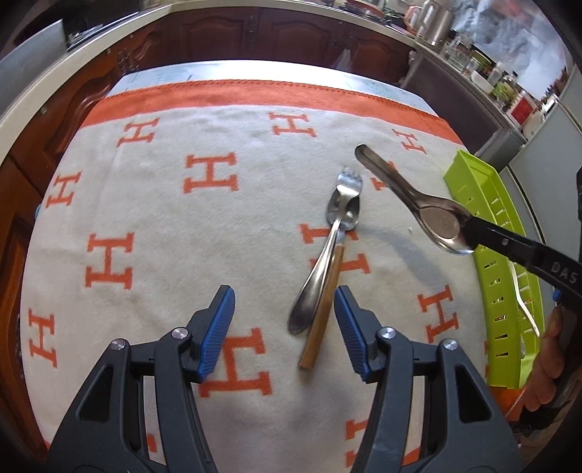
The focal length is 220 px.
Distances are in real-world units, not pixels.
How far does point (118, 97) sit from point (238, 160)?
0.25 meters

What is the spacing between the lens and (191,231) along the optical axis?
153mm

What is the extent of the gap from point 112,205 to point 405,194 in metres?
0.23

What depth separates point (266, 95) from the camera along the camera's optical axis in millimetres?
254

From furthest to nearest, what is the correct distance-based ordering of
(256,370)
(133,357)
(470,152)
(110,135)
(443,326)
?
(470,152)
(110,135)
(443,326)
(256,370)
(133,357)

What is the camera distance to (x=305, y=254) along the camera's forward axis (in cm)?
15.9

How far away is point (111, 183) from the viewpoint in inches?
6.24

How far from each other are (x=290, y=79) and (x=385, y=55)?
0.87 m

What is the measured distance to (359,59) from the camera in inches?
30.24

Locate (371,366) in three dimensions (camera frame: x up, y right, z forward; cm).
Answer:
(-5.0, 3.1, 6.5)

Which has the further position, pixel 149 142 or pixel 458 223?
pixel 149 142

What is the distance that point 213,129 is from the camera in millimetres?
207

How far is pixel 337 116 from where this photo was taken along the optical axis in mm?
255

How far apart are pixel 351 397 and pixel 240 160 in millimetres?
209

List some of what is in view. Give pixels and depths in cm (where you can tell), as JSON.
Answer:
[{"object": "orange-and-cream H-patterned cloth", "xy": [163, 254], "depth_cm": 14.0}, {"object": "wooden-handled spoon", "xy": [322, 320], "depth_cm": 13.2}, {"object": "steel fork", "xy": [327, 254], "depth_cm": 15.6}, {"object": "green tray", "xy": [483, 254]}]

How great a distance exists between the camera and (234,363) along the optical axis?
116 millimetres

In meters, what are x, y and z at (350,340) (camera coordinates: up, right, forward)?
(-0.048, 0.028, 0.085)

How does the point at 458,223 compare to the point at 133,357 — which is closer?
the point at 133,357
